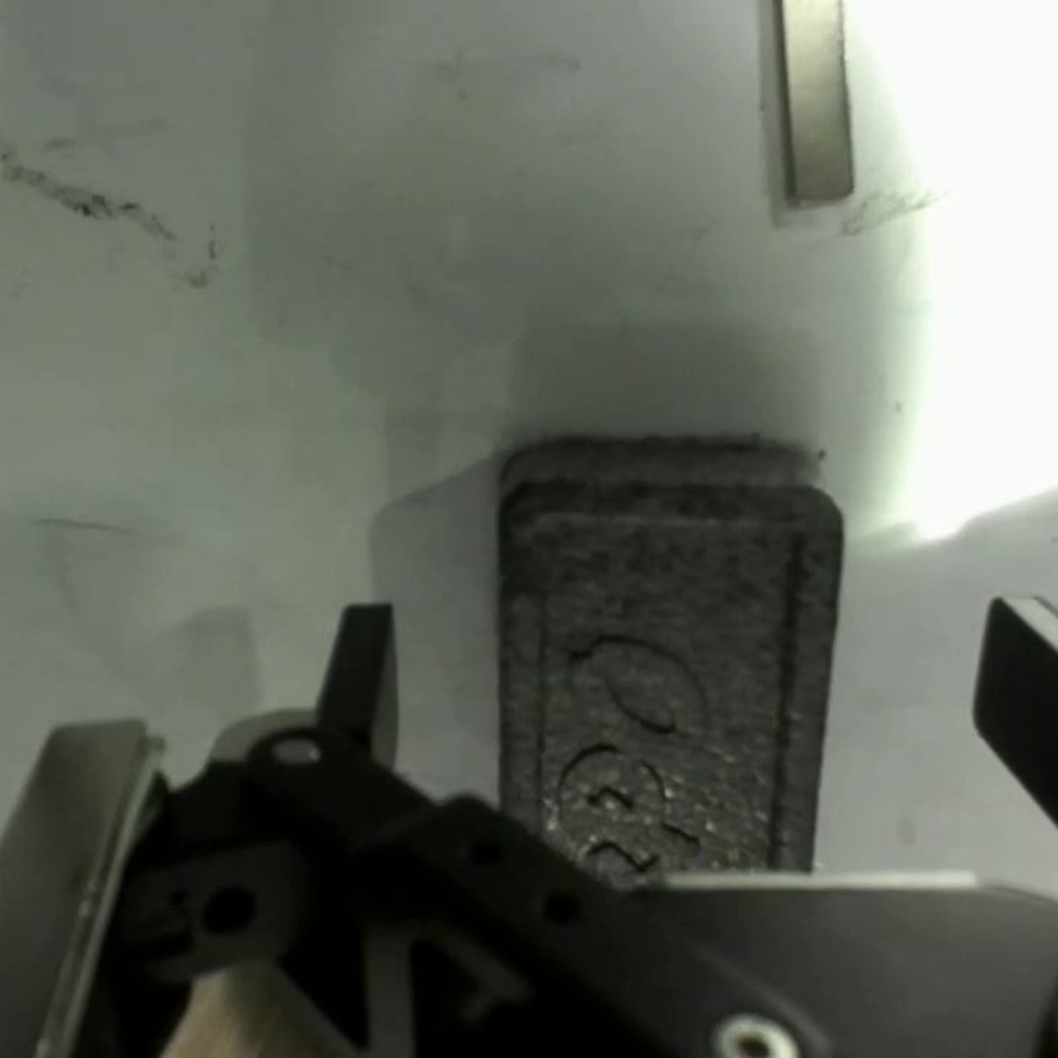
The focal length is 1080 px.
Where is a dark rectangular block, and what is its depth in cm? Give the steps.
Position in the image: (667, 534)
Opposite edges: (501, 661), (829, 661)
Size in the image = 829 - 501 = 328 px
Real size ≈ 4.9 cm
Distance from the camera = focal length · real size / size in the image = 1080 · 4.9 / 328 = 16.1 cm
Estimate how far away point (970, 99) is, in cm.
16.0
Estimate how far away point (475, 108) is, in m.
0.170
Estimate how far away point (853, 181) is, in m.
0.165
